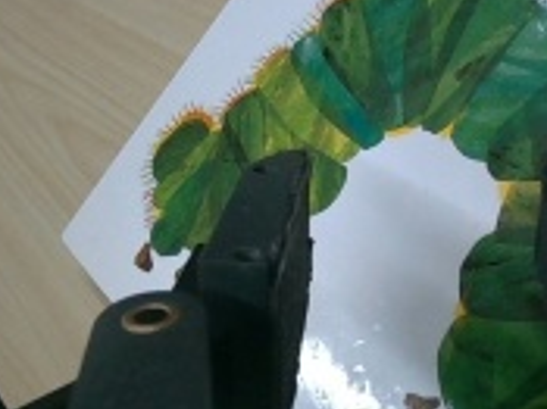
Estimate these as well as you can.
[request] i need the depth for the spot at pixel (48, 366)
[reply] Roughly 18.8 centimetres.
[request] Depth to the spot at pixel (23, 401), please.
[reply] Approximately 18.8 centimetres.
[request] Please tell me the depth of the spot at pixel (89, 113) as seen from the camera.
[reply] Estimated at 22.2 centimetres.
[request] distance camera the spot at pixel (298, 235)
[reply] 8.6 centimetres.
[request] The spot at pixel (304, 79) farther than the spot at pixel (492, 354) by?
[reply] Roughly 4.6 centimetres farther from the camera.
